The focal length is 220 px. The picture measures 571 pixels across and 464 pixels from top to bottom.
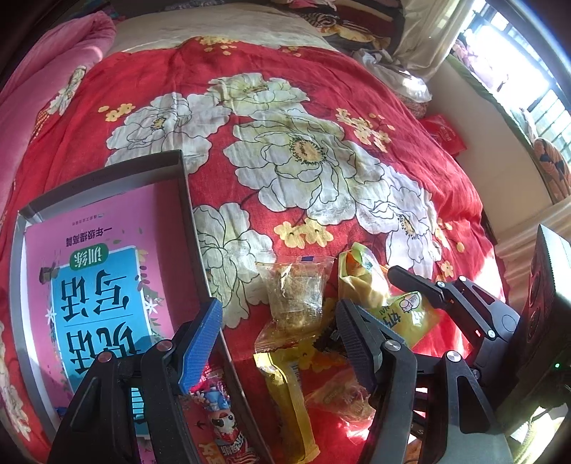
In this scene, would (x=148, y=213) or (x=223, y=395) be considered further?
(x=148, y=213)

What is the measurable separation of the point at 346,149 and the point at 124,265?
26.2 cm

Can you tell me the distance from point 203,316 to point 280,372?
0.079 metres

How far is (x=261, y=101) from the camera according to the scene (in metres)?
0.253

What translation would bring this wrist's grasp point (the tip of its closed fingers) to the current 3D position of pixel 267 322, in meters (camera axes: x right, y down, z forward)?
(-0.010, 0.026, 0.035)

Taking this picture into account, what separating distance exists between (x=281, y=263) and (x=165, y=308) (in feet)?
0.332

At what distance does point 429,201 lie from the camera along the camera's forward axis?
0.239m

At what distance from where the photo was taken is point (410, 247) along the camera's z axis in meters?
0.213

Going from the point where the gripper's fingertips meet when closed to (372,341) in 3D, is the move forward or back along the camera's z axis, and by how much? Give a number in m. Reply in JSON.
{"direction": "back", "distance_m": 0.052}

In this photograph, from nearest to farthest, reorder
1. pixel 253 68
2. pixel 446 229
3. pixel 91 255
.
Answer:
pixel 91 255 < pixel 446 229 < pixel 253 68

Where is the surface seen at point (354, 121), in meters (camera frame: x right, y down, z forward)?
(0.112, -0.189, 0.288)

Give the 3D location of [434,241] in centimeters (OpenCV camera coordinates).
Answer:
(20.3, -0.5, 24.0)

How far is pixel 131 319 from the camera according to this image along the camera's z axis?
0.140 metres

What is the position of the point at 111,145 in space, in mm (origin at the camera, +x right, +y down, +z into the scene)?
(-203, -118, 185)

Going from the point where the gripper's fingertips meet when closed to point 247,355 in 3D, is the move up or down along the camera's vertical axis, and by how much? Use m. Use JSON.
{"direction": "down", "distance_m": 0.052}

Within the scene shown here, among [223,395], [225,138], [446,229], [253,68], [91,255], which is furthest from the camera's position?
[253,68]

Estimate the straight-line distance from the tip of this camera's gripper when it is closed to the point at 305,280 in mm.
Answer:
30

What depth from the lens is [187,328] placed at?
3.47 inches

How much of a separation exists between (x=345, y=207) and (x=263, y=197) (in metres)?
0.079

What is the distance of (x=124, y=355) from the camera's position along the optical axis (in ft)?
0.417

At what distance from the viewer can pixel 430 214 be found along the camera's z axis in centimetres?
24.0

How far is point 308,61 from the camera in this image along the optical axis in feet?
1.186

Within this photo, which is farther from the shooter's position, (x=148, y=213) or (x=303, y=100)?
(x=303, y=100)

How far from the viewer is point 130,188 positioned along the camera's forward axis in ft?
0.562

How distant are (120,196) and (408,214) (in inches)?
11.98

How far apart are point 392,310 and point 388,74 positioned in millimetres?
1336
